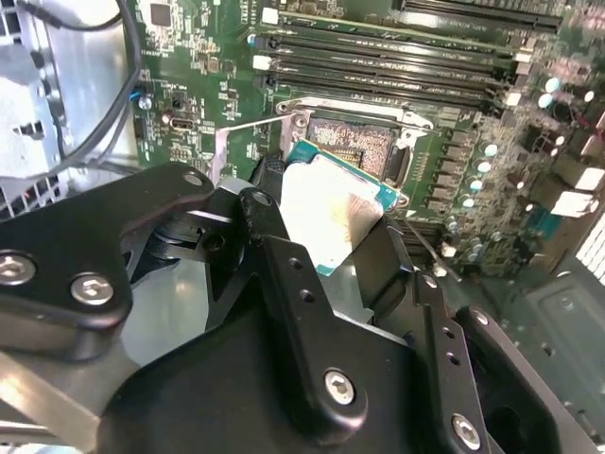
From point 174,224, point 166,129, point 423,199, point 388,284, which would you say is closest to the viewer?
point 174,224

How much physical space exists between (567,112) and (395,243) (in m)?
0.18

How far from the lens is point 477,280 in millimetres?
309

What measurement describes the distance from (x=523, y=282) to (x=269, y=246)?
11.13 inches

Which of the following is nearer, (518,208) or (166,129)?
(166,129)

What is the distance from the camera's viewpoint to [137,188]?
88mm

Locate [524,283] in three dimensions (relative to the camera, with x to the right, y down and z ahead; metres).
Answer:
(0.177, 0.046, 0.295)

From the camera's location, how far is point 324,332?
0.07 meters

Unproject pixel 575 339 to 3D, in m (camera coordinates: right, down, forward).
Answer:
(0.166, 0.069, 0.224)

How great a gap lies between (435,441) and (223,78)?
220 mm

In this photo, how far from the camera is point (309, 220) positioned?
0.15 meters

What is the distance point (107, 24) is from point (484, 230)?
0.960 feet

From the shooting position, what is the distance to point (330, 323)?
7.4cm

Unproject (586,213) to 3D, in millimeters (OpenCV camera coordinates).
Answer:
(189, -8, 245)

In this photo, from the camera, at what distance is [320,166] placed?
135mm

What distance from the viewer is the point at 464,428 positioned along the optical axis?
6.6 cm

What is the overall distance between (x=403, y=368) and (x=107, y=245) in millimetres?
67

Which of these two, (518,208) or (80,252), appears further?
(518,208)

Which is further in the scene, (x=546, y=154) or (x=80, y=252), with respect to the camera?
(x=546, y=154)

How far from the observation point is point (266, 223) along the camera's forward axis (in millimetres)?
100

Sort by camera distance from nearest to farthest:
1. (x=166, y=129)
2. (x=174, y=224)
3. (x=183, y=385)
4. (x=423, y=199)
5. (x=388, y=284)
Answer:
1. (x=183, y=385)
2. (x=174, y=224)
3. (x=388, y=284)
4. (x=166, y=129)
5. (x=423, y=199)

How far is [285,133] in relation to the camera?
0.23 meters

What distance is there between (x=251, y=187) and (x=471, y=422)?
0.272ft
